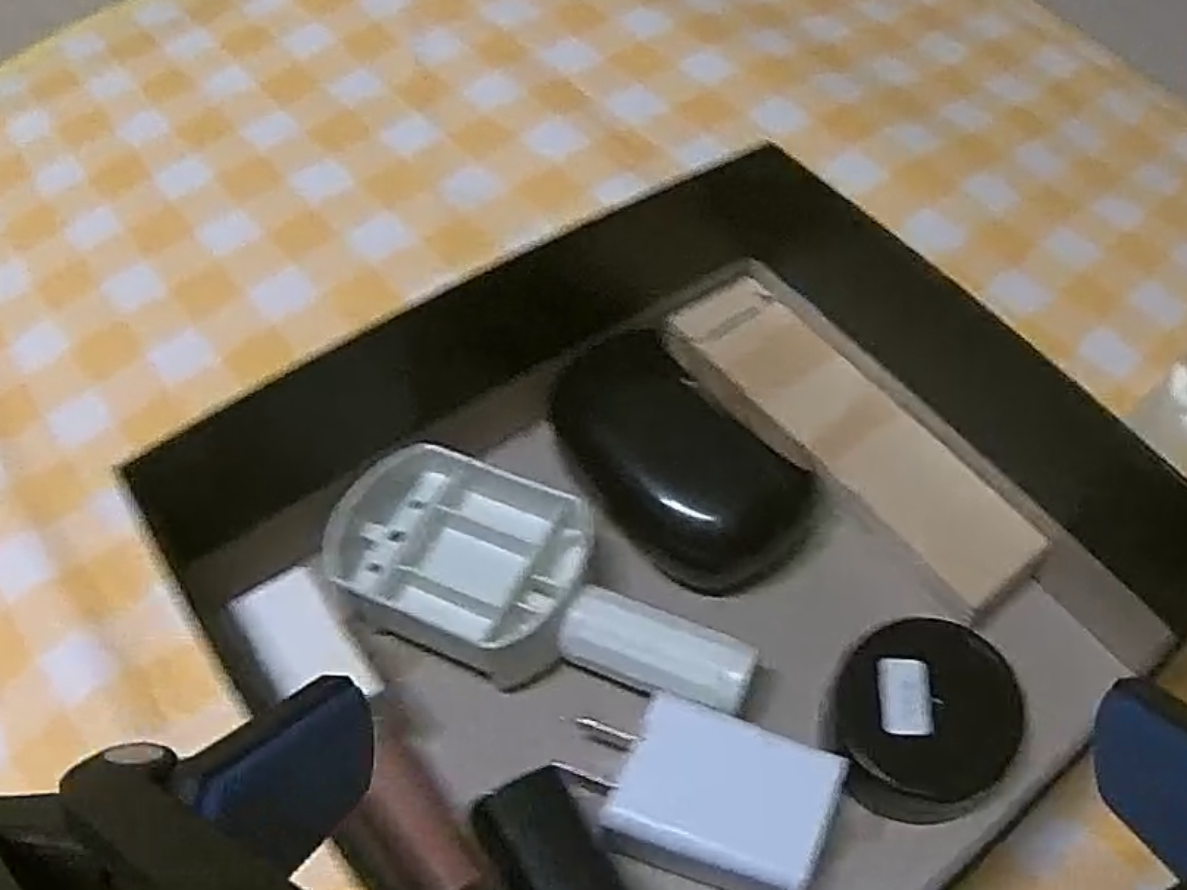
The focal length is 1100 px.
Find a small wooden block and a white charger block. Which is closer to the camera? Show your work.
Small wooden block: pixel (739, 337), depth ≈ 32.5 cm
White charger block: pixel (723, 801), depth ≈ 23.3 cm
Depths: 23.3 < 32.5
Answer: white charger block
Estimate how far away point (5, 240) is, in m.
0.336
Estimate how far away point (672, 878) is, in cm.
24.2
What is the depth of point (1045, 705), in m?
0.282
